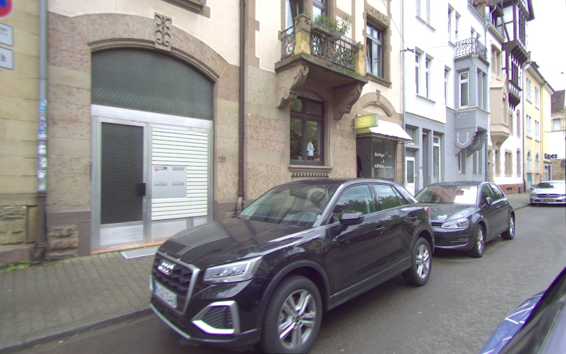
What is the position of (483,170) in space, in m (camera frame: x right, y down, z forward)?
(13.85, -0.23, 19.79)

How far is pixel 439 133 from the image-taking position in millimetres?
15514

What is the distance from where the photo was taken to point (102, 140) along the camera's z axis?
216 inches

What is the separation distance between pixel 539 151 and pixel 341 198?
133 ft

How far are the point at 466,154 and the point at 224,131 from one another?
16.7m

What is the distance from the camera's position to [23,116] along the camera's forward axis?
4649 mm

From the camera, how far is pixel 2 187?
4.49 meters

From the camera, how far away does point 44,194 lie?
469 cm

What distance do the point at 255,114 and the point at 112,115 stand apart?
122 inches

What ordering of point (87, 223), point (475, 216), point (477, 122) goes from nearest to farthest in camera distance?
point (87, 223), point (475, 216), point (477, 122)

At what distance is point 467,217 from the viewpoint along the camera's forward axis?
5563 millimetres

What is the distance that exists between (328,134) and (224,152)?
11.9 ft

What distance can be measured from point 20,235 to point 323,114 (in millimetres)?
7683

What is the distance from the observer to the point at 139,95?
5.92 metres

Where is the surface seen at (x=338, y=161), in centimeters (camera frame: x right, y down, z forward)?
(189, -36, 936)

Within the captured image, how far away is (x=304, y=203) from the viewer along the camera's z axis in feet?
15.4

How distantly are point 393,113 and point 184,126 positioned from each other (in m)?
8.90

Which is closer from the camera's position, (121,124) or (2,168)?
(2,168)

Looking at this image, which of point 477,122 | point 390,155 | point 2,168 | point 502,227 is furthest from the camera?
point 477,122

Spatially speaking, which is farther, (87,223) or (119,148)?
(119,148)

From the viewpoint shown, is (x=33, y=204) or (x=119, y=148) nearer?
(x=33, y=204)

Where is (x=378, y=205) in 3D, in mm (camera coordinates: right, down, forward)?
(1523, 466, 4492)

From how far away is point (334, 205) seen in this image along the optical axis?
17.2ft
